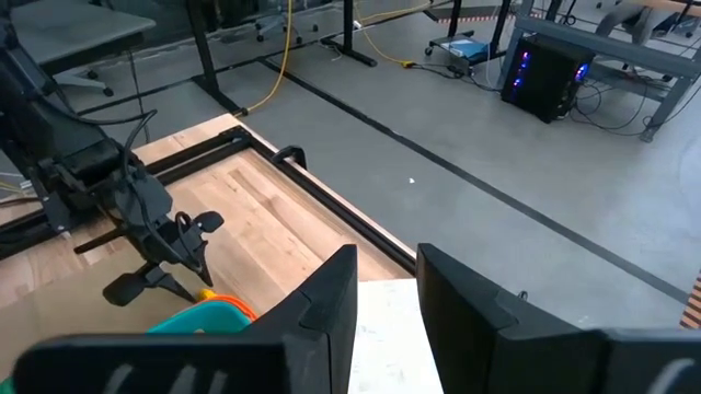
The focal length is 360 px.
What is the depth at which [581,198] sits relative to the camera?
2.229 metres

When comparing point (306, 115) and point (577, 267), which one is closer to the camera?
point (577, 267)

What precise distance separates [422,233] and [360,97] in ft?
5.197

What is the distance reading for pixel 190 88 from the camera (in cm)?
312.3

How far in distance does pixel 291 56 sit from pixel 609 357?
13.393 feet

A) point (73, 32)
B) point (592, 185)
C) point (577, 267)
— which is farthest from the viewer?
point (592, 185)

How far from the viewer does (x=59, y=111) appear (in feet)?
1.507

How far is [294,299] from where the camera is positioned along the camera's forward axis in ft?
0.232

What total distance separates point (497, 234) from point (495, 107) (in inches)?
58.87

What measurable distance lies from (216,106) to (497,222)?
2.306 metres

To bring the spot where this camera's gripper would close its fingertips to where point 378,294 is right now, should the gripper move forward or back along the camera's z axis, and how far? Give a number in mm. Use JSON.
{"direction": "forward", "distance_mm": 476}

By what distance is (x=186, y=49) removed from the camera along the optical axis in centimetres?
373.3

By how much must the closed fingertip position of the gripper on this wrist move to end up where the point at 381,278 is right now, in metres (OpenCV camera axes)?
(0.032, 0.127, 0.527)

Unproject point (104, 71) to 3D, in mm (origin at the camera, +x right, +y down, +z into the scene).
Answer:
(-2371, -1172, 3306)

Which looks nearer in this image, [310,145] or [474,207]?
[474,207]

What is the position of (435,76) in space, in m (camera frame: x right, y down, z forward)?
(0.756, -1.182, 3.482)

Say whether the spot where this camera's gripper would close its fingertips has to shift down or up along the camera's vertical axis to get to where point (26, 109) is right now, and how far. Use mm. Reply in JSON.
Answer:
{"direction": "up", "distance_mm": 128}

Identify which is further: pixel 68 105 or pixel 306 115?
pixel 306 115

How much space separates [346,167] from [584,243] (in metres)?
1.467

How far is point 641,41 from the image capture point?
290.1 cm

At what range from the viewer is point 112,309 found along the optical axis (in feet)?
1.899

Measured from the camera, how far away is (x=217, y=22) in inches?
157.34

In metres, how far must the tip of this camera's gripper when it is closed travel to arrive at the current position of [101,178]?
0.524

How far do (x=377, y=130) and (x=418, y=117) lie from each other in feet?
1.310

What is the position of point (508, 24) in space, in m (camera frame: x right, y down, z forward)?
(1.671, -1.912, 3.932)

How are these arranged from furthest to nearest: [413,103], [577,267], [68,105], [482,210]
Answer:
[413,103] > [482,210] > [577,267] > [68,105]

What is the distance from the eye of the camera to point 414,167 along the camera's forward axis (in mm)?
2408
